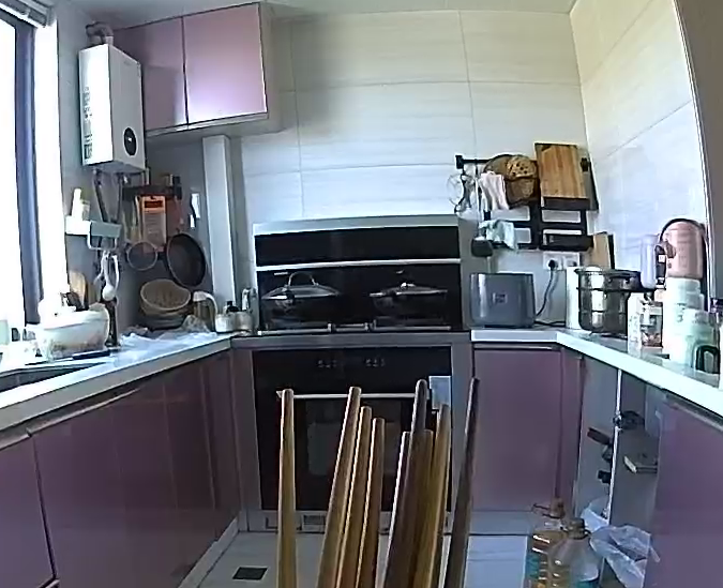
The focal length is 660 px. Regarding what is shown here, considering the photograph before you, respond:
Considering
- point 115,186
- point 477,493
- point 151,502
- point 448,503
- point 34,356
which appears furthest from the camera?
point 115,186

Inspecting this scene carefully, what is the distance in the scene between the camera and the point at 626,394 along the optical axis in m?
1.700

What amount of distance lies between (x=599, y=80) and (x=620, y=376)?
1.555 metres

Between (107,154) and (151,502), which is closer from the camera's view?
(151,502)

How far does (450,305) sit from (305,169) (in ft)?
3.160

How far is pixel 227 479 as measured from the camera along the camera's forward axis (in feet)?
8.174

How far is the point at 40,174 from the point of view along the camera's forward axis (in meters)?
2.378

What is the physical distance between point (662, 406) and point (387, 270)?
150.5 centimetres

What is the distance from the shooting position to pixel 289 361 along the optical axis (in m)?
2.528

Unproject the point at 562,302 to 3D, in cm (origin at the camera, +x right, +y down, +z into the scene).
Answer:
(90.3, 0.4, 288.2)

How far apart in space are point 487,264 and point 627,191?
750 mm

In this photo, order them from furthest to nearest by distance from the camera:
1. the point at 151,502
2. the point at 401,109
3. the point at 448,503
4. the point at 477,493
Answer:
the point at 401,109 → the point at 477,493 → the point at 151,502 → the point at 448,503

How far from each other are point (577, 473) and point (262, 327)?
1392mm

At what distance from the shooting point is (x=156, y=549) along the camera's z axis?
5.534 feet

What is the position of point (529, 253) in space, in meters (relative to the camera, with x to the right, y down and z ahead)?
(0.765, -0.211, 2.957)

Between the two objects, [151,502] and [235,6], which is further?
[235,6]

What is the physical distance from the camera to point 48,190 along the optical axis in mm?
2375

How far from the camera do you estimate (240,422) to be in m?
2.521

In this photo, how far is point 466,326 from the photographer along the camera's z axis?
8.679 feet

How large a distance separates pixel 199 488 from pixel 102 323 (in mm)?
692

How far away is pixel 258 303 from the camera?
9.190 feet

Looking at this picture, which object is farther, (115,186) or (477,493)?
(115,186)

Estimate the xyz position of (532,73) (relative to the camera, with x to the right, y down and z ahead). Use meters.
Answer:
(0.839, -1.104, 3.016)
